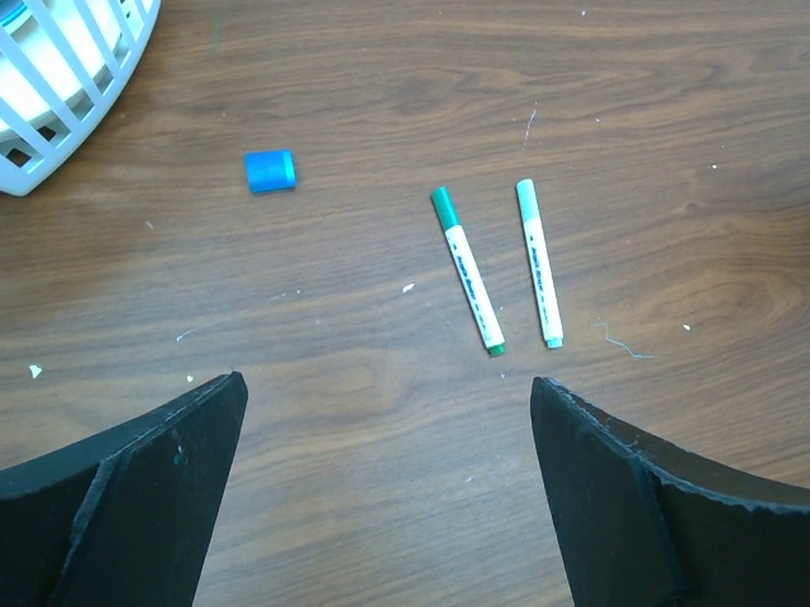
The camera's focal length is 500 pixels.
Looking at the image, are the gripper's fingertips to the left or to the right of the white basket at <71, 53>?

Right

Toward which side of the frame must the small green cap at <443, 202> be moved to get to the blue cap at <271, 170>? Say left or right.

Left

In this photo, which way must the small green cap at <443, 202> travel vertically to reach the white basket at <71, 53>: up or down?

Up

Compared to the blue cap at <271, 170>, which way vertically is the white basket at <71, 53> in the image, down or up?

Up

